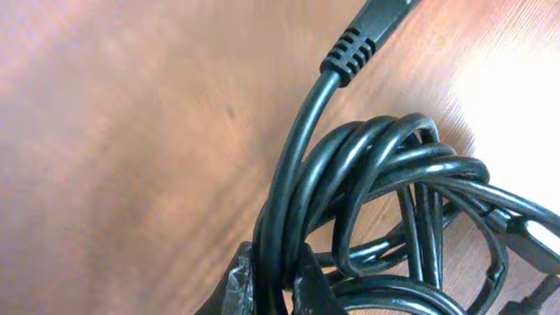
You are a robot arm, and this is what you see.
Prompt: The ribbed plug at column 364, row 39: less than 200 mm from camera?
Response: yes

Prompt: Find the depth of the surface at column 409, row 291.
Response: 117 mm

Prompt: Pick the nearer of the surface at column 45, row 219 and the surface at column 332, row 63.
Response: the surface at column 332, row 63

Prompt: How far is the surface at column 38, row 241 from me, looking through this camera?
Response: 244 mm

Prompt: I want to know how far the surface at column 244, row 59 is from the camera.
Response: 269 mm

